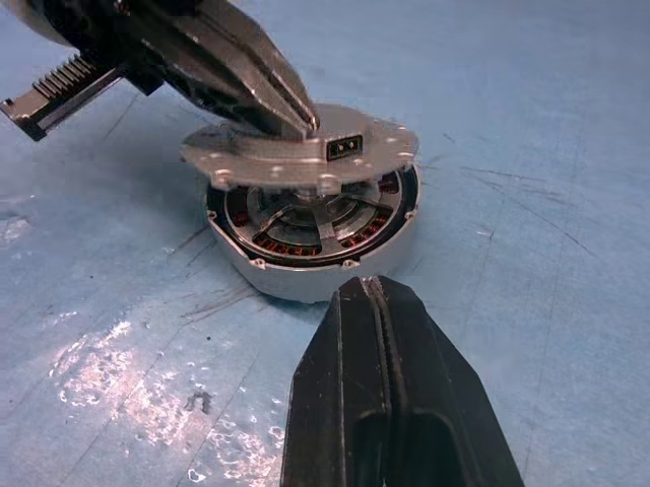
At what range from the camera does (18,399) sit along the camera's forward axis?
0.529ft

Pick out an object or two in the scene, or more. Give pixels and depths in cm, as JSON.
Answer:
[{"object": "spoked rotor", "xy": [304, 224], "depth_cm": 17.1}, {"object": "motor housing", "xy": [294, 282], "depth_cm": 16.3}, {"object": "lid", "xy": [259, 161], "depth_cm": 14.4}]

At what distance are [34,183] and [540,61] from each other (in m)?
0.369

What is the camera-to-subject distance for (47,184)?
23.5 cm

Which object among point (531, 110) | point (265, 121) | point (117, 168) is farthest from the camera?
point (531, 110)

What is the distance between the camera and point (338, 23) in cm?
35.3

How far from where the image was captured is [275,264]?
162mm

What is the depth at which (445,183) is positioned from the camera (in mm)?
228

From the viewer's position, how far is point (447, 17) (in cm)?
36.1

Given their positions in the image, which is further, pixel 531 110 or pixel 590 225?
pixel 531 110

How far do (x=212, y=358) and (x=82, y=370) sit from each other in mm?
55

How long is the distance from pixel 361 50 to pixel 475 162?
0.156m

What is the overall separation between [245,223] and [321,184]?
0.053m

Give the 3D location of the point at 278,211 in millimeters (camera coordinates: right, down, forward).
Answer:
(-18, -15, 176)

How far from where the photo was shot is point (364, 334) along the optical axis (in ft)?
0.240

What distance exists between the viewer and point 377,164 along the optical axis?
146 millimetres

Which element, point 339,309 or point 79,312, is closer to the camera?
point 339,309

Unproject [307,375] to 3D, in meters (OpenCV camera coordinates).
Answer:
(-0.002, 0.023, 0.070)
